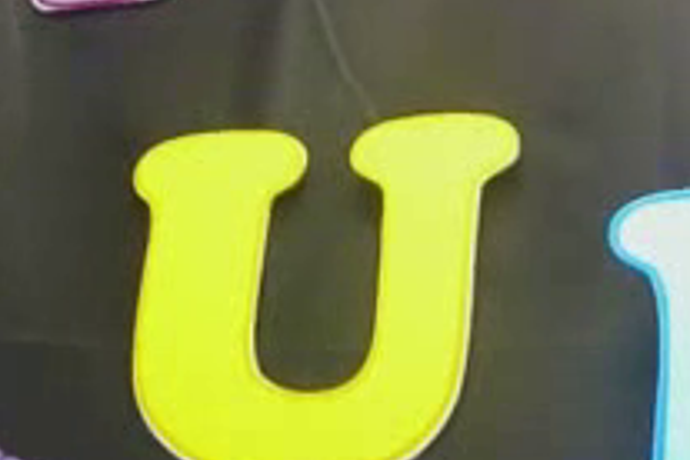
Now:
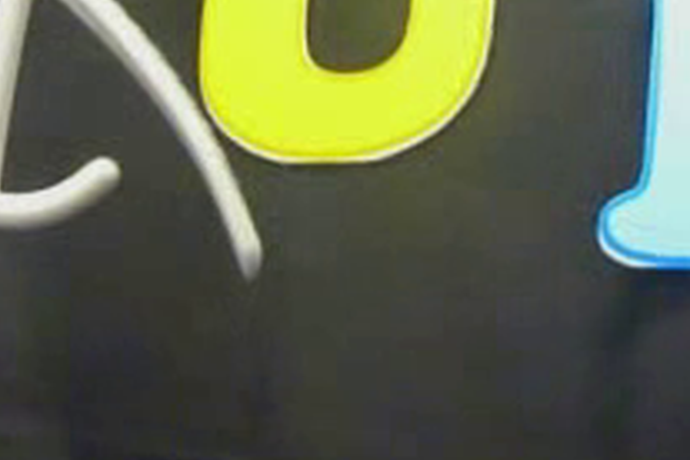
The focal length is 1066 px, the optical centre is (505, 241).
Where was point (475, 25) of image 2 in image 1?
[448, 345]
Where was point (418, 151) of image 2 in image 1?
out of view
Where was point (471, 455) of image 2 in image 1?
out of view
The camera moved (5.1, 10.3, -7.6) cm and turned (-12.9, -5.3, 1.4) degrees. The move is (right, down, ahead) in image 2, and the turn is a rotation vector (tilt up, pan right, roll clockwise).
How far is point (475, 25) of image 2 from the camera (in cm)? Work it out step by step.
Same point in image 1: (448, 345)
Lens distortion: too large to triangulate
Estimated depth: about 82.2 cm
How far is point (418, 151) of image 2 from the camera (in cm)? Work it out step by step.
Same point in image 1: out of view, so can't triangulate
Estimated depth: about 80.4 cm
